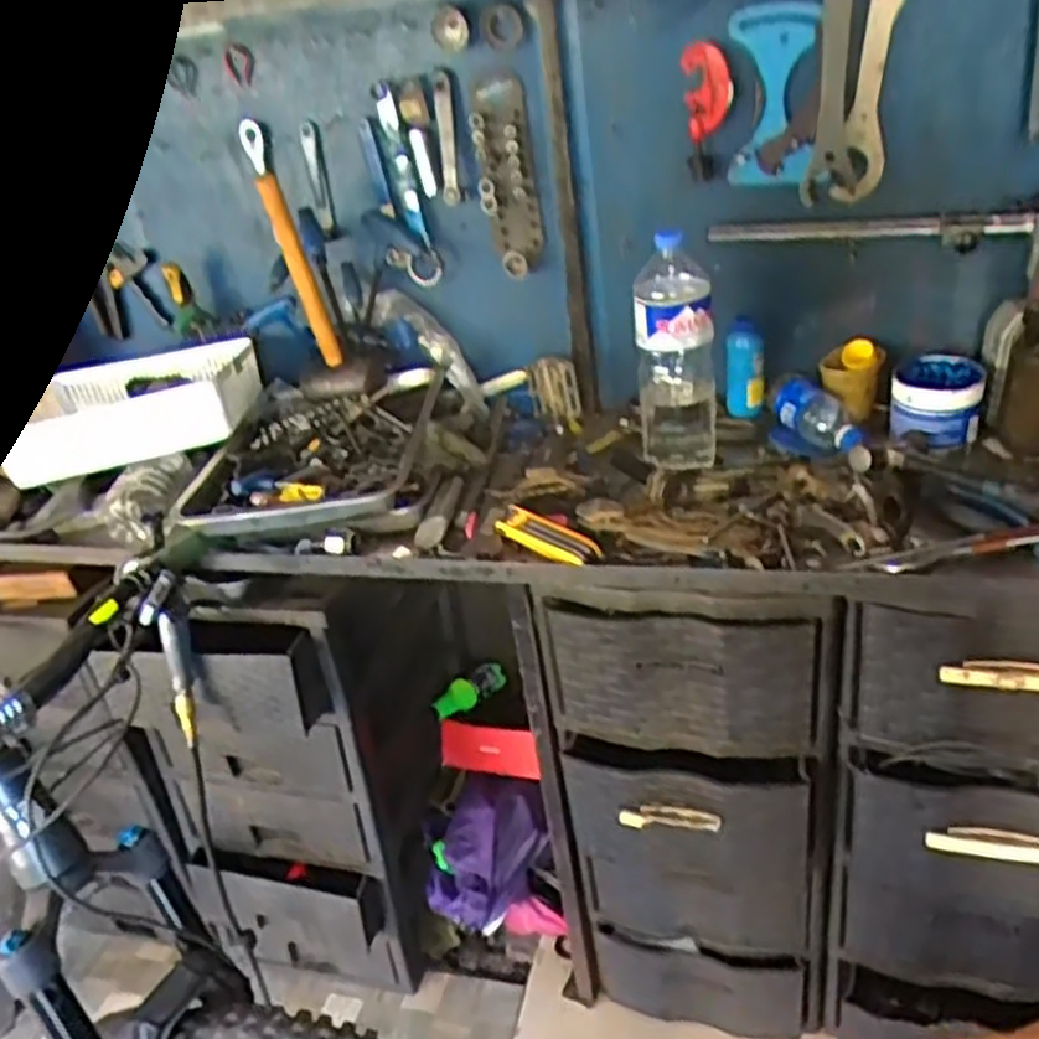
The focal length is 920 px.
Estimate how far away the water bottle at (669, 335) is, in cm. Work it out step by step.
Edge pixels: (667, 228), (681, 471)
Physical size ≈ 30.4 cm
Apparent size = √((681 − 667)² + (471 − 228)²) = 243 px
Depth = focal length × physical size / apparent size = 920 × 30.4 / 243 = 115.1 cm
